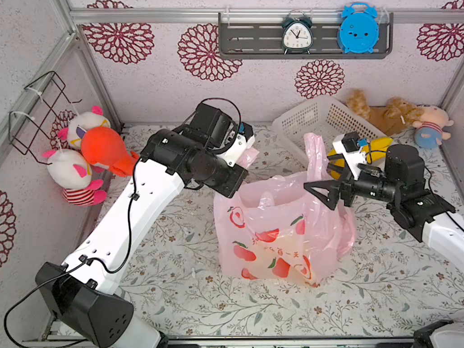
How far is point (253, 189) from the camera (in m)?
0.736
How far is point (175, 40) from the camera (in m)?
1.025
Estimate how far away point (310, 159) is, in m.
0.712
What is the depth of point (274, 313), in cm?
82.8
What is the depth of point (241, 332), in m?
0.798
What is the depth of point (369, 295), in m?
0.854
